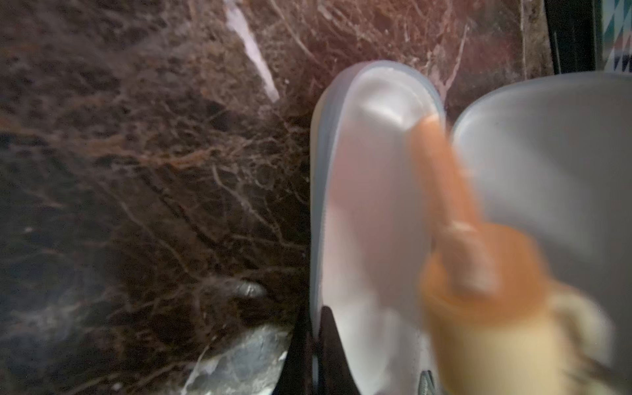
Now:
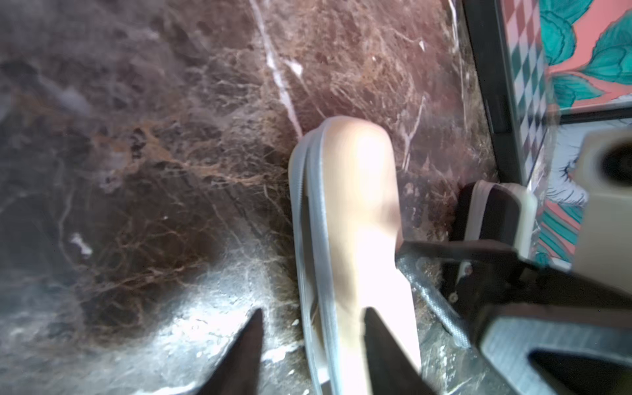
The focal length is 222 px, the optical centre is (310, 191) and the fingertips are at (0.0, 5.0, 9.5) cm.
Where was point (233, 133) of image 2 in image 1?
[144, 80]
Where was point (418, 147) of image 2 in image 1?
[459, 102]
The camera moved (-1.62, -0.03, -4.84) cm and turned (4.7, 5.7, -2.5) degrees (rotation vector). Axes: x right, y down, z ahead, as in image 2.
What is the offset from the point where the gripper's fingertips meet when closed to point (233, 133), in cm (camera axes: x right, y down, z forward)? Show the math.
In image 1: (144, 80)
Lens distortion: small
Without the rotation = (144, 80) rotated by (-4.7, -5.7, 2.5) degrees = (119, 86)
Shift in x = 119 - 233 = -114 px
Pixels from centre = 119 - 310 = -191 px
Depth = (focal length × move right - pixels from centre × move ahead) / shift = (222 × (-1.62) - (-191) × (-4.84)) / (-114) = (-359.64 - 924.44) / (-114) = -1284.08 / (-114) = 11.3 cm
Right of the camera = (x - centre x) × depth / focal length = (233 - 310) × 11.3 / 222 = -3.9 cm
Down from the camera = (y - centre y) × depth / focal length = (133 - 191) × 11.3 / 222 = -3.0 cm
From the fingertips = (right, down, depth) - fingertips = (-3.9, -3.0, 11.3) - (0.0, 5.0, 9.5) = (-3.9, -8.0, 1.8) cm
Would closing now pinch that exact spot? no
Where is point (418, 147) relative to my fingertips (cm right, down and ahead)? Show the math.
In image 1: (459, 102)
Lens distortion: small, but non-square pixels can throw off triangulation
Depth by eye ≈ 21.3 cm
Right of the camera ≈ 10.4 cm
Down from the camera ≈ -4.0 cm
From the fingertips = (right, down, depth) - fingertips = (10.4, -4.0, 21.3) - (0.0, 5.0, 9.5) = (10.4, -9.0, 11.8) cm
Would closing now pinch that exact spot? no
